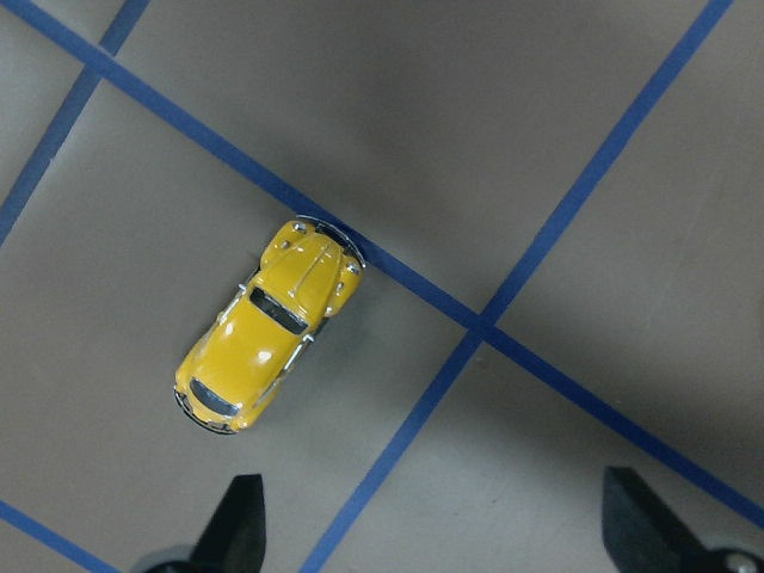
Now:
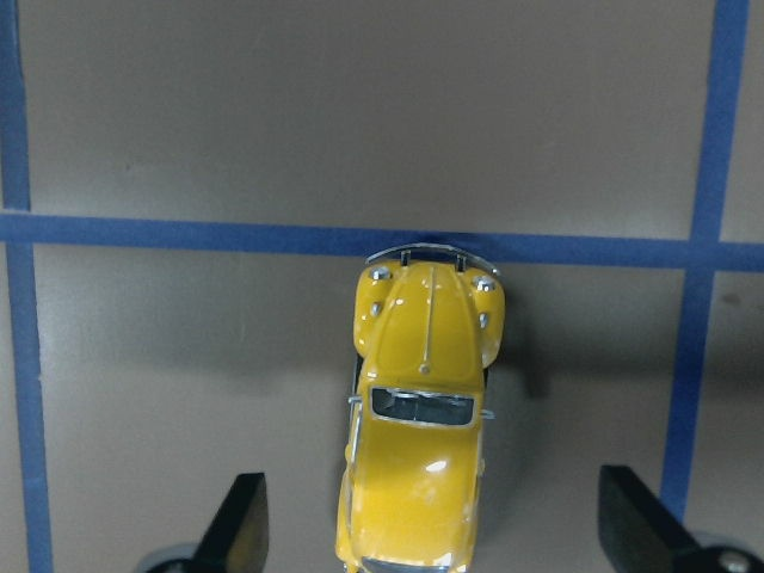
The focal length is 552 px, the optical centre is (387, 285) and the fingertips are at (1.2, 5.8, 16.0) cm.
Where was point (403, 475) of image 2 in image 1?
[246, 341]
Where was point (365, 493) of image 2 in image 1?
[214, 346]
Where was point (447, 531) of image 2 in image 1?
[247, 391]
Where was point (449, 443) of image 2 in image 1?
[280, 339]
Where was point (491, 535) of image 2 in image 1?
[275, 420]
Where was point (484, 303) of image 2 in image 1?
[345, 278]
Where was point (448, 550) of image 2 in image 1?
[241, 402]
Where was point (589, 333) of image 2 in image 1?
[396, 334]
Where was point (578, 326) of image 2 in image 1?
[392, 326]
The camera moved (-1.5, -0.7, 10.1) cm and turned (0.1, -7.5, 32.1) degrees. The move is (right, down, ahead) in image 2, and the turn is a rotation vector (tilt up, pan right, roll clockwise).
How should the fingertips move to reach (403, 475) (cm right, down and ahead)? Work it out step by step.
Match in image 1: (246, 341)
Lens distortion: small
Corrected for the turn = (246, 341) rotated by (-0.1, 7.5, -32.1) degrees = (367, 386)
Disparity in y = 386 - 475 = -89 px
Pixels from centre = 386 - 285 = 101 px
Depth = (focal length · move down - pixels from centre · move ahead) / disparity = (552 · (-0.7) - 101 · 10.1) / (-89) = (-386.4 - 1020.1) / (-89) = -1406.5 / (-89) = 15.8 cm
Right of the camera = (x - centre x) · depth / focal length = (403 - 387) · 15.8 / 552 = 0.5 cm
Down from the camera = (y - centre y) · depth / focal length = (475 - 285) · 15.8 / 552 = 5.4 cm
Offset = (right, down, depth) - fingertips = (0.5, 5.4, 15.8) - (1.2, 5.8, 16.0) = (-0.7, -0.4, -0.2) cm
Is that point where the fingertips would close? yes
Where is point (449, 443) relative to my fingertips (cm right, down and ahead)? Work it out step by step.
Match in image 1: (280, 339)
Lens distortion: small
Corrected for the turn = (280, 339) rotated by (-0.1, 7.5, -32.1) degrees = (394, 368)
Disparity in y = 368 - 443 = -75 px
Pixels from centre = 368 - 285 = 83 px
Depth = (focal length · move down - pixels from centre · move ahead) / disparity = (552 · (-0.7) - 83 · 10.1) / (-75) = (-386.4 - 838.3) / (-75) = -1224.7 / (-75) = 16.3 cm
Right of the camera = (x - centre x) · depth / focal length = (449 - 387) · 16.3 / 552 = 1.8 cm
Down from the camera = (y - centre y) · depth / focal length = (443 - 285) · 16.3 / 552 = 4.7 cm
Offset = (right, down, depth) - fingertips = (1.8, 4.7, 16.3) - (1.2, 5.8, 16.0) = (0.6, -1.1, 0.3) cm
Is that point where the fingertips would close? maybe
